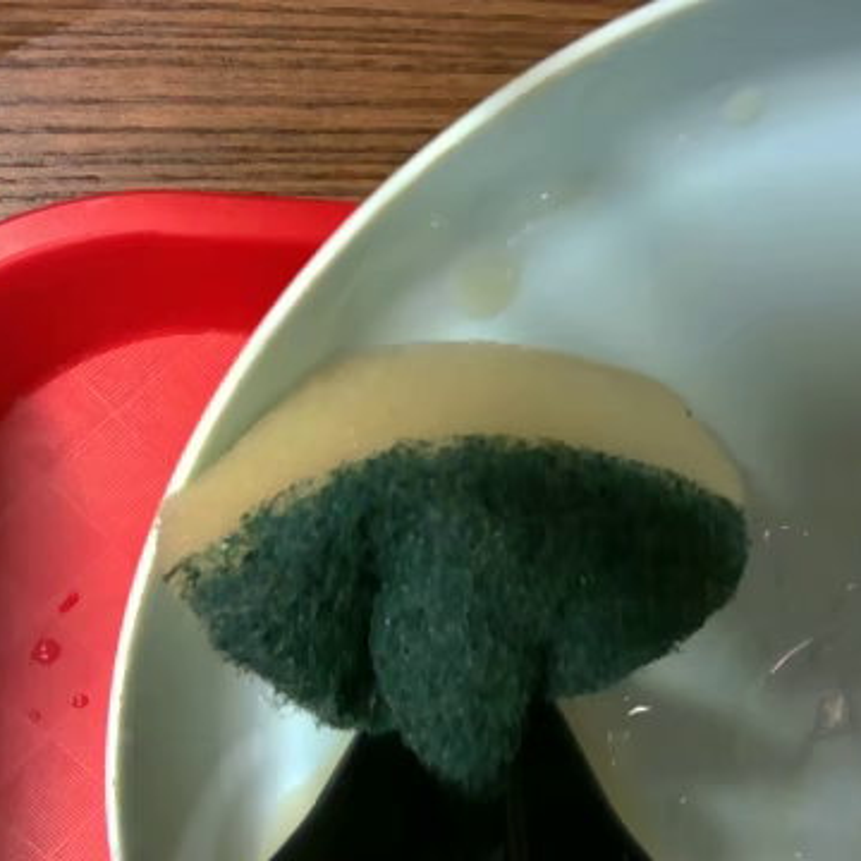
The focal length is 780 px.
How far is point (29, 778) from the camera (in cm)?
10.6
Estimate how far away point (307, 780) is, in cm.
10.1
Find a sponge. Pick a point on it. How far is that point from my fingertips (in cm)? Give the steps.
Where the fingertips would meet: at (461, 707), depth ~ 9.5 cm
Sponge: at (455, 541), depth ~ 7.1 cm
Forward = object depth - fingertip depth = 7.1 - 9.5 = -2.4 cm
Right of the fingertips ~ 0.0 cm
Down from the fingertips ~ -2.4 cm
Straight-line distance = sqrt(forward**2 + right**2 + down**2) = sqrt((-2.4)**2 + 0.0**2 + (-2.4)**2) = 3.4 cm
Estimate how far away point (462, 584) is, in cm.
7.2
